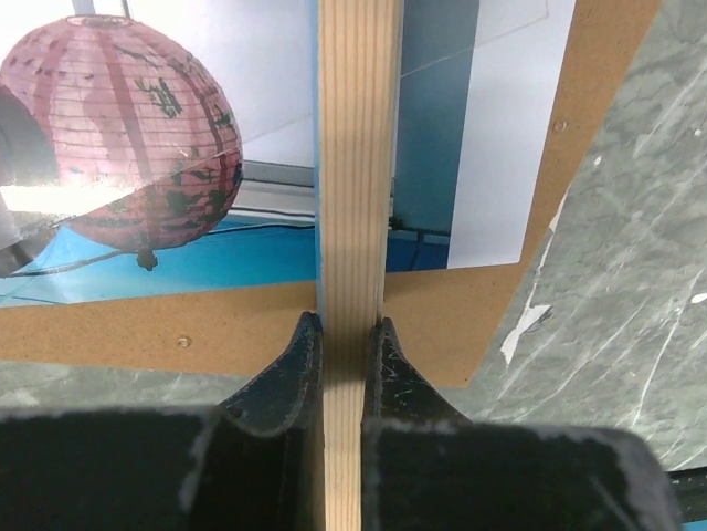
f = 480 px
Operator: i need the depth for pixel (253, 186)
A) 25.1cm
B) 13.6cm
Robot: B
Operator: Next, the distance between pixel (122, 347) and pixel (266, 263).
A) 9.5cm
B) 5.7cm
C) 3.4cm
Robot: B
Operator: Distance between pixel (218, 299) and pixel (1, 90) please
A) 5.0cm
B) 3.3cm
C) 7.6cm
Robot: C
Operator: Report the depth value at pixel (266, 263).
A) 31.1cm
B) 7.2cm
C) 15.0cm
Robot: C
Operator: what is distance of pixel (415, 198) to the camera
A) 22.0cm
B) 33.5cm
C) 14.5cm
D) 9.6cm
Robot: C
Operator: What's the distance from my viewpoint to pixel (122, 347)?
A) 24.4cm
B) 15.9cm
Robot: B
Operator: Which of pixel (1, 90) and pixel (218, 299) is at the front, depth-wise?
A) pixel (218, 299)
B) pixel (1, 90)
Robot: B
